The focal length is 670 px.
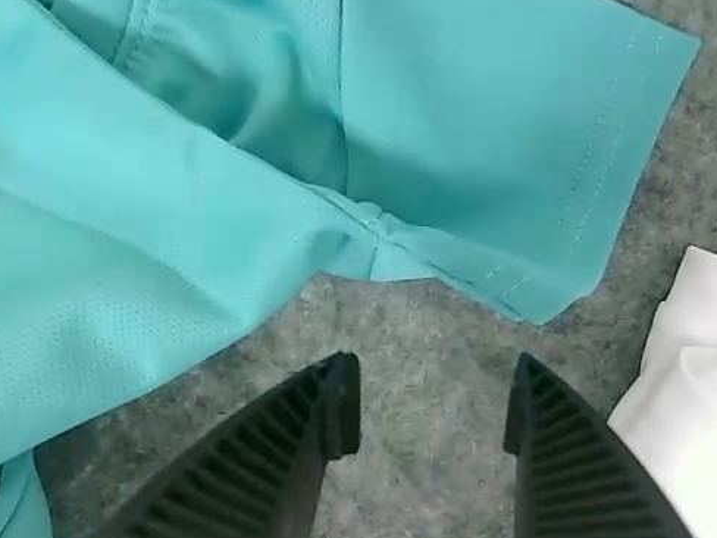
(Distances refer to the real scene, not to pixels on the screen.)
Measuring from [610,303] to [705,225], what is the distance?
37mm

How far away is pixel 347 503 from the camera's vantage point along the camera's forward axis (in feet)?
0.725

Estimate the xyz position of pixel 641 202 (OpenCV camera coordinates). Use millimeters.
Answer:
(86, -20, 199)

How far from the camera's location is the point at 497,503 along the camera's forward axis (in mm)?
222

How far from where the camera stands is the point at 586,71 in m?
0.189

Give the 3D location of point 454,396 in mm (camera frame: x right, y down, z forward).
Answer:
(31, 40, 211)

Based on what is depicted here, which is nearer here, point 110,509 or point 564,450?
point 564,450

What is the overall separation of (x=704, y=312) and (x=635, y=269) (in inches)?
0.97

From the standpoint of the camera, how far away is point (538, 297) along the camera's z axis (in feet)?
0.664

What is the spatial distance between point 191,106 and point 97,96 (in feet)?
0.094

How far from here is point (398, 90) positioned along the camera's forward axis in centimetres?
18.9

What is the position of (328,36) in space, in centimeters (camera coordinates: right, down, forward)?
(-0.8, -6.5, 18.5)

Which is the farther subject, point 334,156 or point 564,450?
point 334,156

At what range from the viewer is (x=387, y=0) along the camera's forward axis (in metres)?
0.183

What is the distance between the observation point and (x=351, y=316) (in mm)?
204

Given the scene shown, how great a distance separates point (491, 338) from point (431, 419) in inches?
1.29

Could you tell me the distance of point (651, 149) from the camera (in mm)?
195

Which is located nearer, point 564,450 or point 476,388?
point 564,450

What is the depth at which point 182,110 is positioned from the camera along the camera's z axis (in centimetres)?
19.0

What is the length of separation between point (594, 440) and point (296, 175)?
0.119 m

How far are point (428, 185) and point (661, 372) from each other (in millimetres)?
95
